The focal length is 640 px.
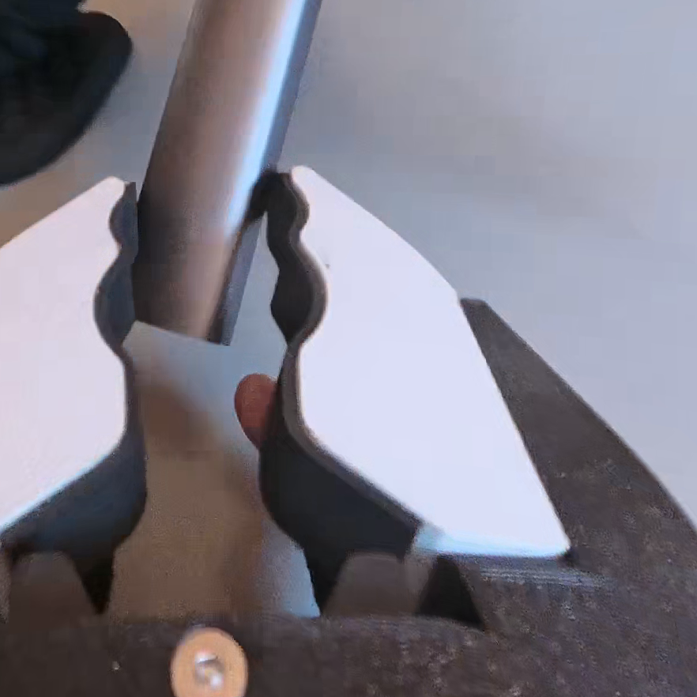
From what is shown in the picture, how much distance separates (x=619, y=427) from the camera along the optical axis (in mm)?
165

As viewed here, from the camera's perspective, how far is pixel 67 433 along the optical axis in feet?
0.233

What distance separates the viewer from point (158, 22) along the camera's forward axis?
12.81 inches

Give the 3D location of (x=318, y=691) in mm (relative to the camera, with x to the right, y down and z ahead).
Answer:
(-3, 25, 55)

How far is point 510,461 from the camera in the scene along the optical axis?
0.079 m

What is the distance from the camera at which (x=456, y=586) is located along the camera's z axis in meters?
0.070

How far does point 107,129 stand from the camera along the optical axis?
0.284m

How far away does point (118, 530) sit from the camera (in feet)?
0.250

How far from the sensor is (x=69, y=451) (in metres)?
0.069

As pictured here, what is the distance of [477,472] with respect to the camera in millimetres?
78
